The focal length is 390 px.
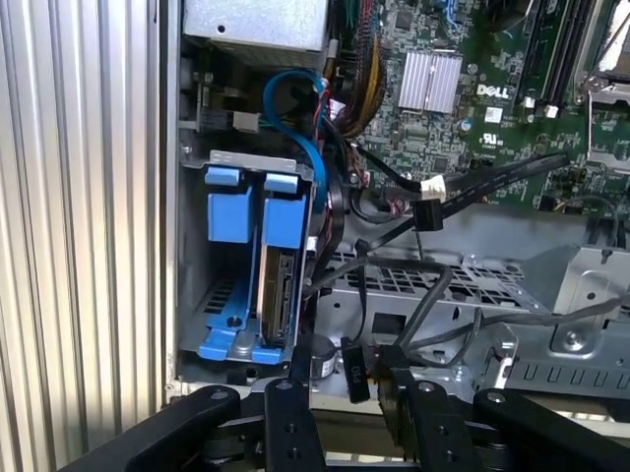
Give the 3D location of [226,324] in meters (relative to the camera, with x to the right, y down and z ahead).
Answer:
(-0.059, 0.056, 0.258)

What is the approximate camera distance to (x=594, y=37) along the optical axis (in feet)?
0.98

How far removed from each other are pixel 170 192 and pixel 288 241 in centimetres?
6.4

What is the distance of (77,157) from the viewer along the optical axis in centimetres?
34.7

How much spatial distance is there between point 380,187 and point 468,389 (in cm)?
17.1

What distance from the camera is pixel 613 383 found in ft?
0.99

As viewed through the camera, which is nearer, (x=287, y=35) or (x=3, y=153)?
(x=287, y=35)

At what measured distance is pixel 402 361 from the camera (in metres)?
0.13

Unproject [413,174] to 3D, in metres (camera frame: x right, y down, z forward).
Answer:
(0.084, -0.056, 0.333)

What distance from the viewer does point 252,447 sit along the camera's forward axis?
104mm

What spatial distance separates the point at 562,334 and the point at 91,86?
0.43 meters

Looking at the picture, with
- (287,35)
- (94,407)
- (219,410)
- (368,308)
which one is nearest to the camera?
(219,410)

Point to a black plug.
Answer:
[351, 378]

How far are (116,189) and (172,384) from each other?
0.21 meters

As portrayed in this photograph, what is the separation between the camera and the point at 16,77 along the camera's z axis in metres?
0.33

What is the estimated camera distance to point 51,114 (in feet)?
1.10

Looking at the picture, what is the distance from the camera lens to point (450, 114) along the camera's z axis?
1.040 feet

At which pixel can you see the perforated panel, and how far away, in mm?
[482, 282], 327 mm

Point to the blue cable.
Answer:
(307,147)

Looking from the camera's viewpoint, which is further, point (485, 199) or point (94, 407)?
point (94, 407)
